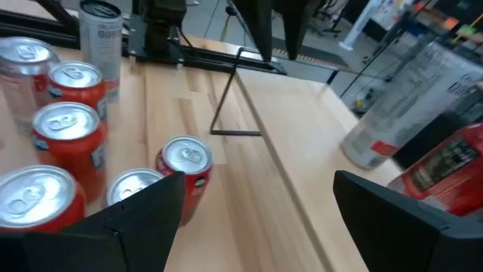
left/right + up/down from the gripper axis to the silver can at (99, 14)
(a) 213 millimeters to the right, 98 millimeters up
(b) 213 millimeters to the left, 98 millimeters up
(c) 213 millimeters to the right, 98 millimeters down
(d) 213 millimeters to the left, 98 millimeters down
b
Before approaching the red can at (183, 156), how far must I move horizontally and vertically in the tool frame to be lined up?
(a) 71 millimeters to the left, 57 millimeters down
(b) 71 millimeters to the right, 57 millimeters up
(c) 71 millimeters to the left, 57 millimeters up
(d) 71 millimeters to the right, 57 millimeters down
a
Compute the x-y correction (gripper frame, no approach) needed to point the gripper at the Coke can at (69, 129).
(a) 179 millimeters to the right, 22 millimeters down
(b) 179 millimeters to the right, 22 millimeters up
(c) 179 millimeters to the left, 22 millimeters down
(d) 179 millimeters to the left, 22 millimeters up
c
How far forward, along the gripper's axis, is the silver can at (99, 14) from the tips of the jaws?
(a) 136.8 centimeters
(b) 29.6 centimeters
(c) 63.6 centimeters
b
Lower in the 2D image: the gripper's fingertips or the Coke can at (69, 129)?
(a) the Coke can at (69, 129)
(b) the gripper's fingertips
b
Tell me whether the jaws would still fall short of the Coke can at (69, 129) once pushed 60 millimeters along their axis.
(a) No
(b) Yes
b
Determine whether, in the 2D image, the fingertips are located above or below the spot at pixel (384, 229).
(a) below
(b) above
b
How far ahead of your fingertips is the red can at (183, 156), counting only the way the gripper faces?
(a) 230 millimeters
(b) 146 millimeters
b
